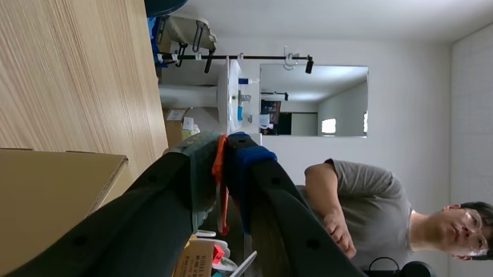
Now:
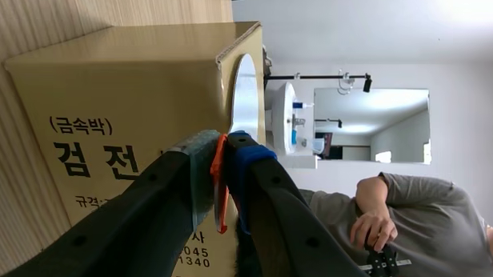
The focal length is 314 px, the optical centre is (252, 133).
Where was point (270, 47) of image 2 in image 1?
[211, 22]
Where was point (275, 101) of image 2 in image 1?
[221, 77]
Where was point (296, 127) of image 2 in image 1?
[242, 103]
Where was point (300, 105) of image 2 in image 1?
[246, 81]
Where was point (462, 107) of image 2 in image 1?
[397, 83]
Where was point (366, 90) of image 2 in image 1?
[308, 71]
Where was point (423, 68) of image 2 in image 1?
[364, 45]
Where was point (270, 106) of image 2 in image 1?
[216, 83]
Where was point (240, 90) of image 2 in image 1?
out of view
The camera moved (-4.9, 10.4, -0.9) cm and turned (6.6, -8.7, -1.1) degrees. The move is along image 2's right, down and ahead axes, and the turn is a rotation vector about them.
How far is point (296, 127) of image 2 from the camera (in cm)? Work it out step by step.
Match in image 1: (242, 103)
Lens distortion: small
Corrected for the turn = (242, 103) rotated by (-6.6, 8.7, 1.1) degrees = (290, 140)
Shift in y = 140 − 127 = 13 px
Pixels from centre = 140 − 133 = 7 px
Depth = (focal length × move down − pixels from centre × move ahead) ÷ shift = (314 × 10.4 − 7 × (-0.9)) ÷ 13 = (3265.6 − (-6.3)) ÷ 13 = 3271.9 ÷ 13 = 251.7 cm
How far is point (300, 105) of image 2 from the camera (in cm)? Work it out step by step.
Match in image 1: (246, 81)
Lens distortion: small
Corrected for the turn = (246, 81) rotated by (-6.6, 8.7, 1.1) degrees = (294, 118)
Shift in y = 118 − 105 = 13 px
Pixels from centre = 118 − 133 = -15 px
Depth = (focal length × move down − pixels from centre × move ahead) ÷ shift = (314 × 10.4 − (-15) × (-0.9)) ÷ 13 = (3265.6 − 13.5) ÷ 13 = 3252.1 ÷ 13 = 250.2 cm
